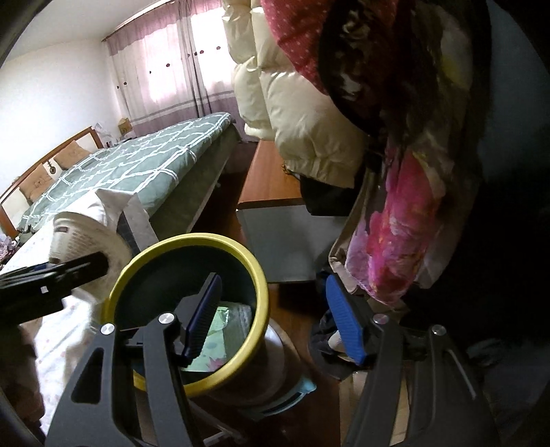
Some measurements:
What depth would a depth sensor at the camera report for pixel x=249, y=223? 623 mm
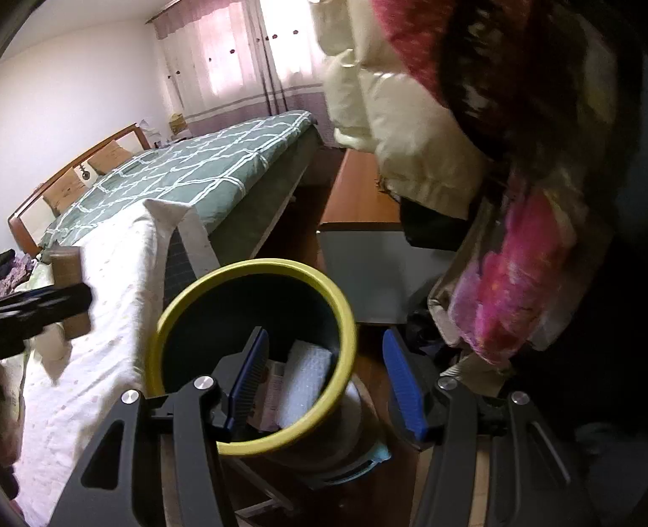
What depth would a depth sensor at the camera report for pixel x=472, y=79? 95 mm
